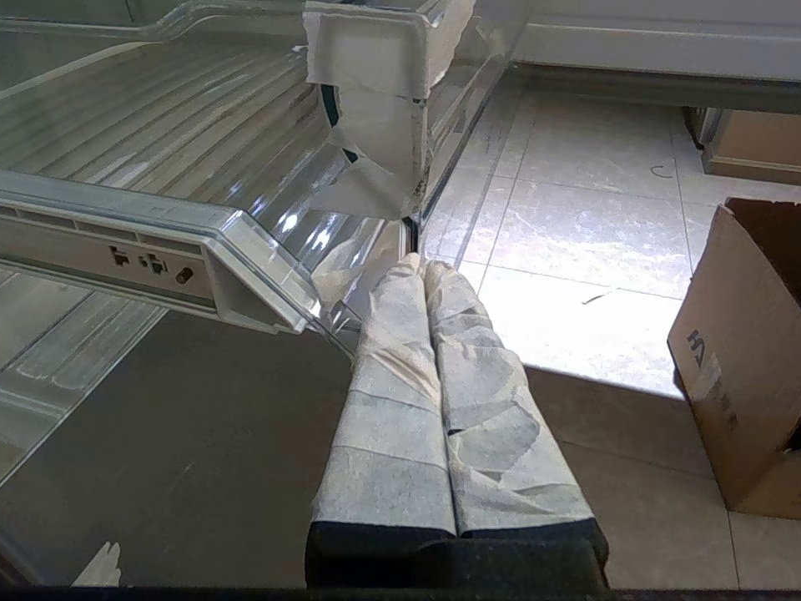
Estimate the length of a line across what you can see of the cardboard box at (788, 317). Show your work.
True size ≈ 56.9 cm
Edges: (788, 204), (788, 517)
Apparent size = 517 - 204 = 313 px
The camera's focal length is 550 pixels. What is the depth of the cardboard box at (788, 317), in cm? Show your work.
Distance from the camera = focal length × true size / apparent size = 550 × 56.9 / 313 = 100.0 cm
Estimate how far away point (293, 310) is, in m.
0.210
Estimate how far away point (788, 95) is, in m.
0.480
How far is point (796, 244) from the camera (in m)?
1.065
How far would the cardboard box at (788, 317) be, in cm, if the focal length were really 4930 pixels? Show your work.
Distance from the camera = focal length × true size / apparent size = 4930 × 56.9 / 313 = 896.2 cm
